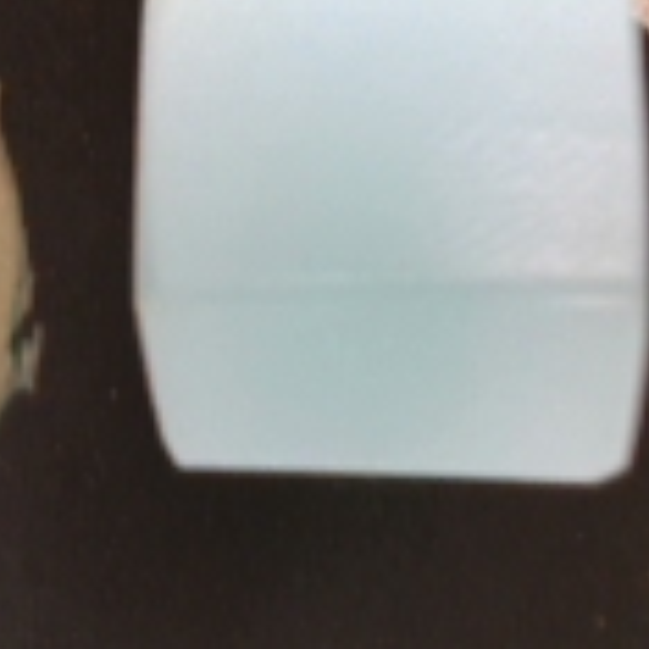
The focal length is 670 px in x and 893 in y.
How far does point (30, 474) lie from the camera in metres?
0.120

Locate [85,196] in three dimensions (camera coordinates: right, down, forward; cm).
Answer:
(-3.5, -1.4, 10.1)

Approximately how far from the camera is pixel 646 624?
152 millimetres

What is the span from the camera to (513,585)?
0.143m

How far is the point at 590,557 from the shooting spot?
0.466 feet

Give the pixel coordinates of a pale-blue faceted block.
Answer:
(391, 224)

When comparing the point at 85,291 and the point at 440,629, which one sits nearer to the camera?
the point at 85,291

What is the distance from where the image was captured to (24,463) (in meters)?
0.118

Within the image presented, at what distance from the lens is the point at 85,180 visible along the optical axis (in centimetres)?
10.0

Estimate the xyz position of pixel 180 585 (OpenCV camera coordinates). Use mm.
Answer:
(-28, 38, 134)

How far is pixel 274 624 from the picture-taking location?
14.1 centimetres

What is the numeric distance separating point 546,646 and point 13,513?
113 mm

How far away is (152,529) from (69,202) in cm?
5.0

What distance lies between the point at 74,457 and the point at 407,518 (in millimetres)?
62

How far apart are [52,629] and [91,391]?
0.045m

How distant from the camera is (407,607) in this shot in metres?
0.143
